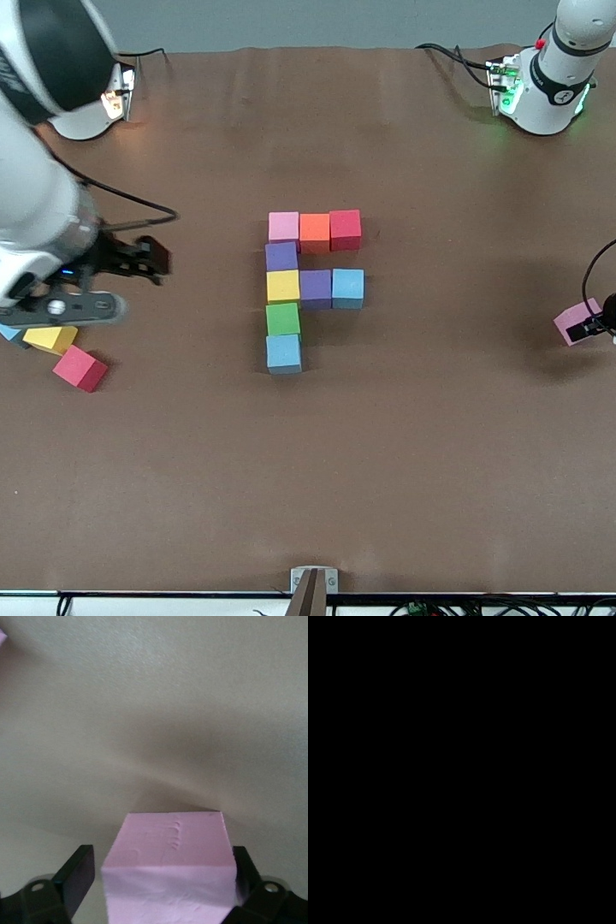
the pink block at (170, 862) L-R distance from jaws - 0.6 cm right
